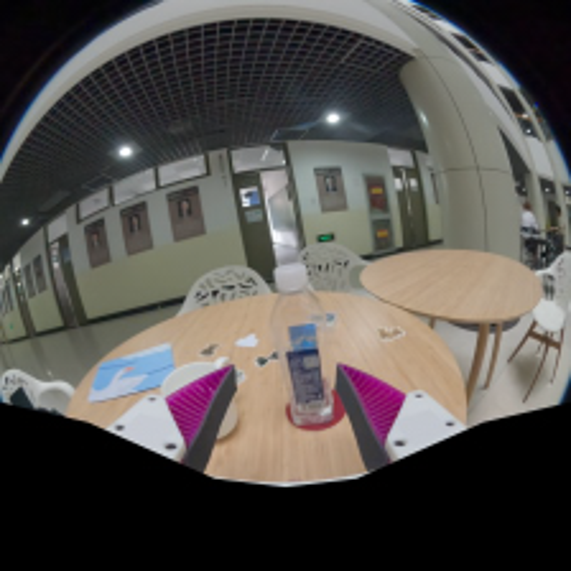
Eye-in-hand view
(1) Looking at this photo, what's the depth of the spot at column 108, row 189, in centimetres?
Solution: Roughly 284.4 centimetres from the viewpoint.
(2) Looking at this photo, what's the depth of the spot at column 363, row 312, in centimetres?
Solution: Roughly 58.0 centimetres from the viewpoint.
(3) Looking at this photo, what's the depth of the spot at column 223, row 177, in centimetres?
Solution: Roughly 347.4 centimetres from the viewpoint.
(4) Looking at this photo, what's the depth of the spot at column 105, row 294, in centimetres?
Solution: Roughly 329.5 centimetres from the viewpoint.
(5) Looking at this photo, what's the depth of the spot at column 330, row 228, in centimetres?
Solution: Roughly 420.3 centimetres from the viewpoint.
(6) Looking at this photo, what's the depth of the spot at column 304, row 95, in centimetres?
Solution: Roughly 189.4 centimetres from the viewpoint.
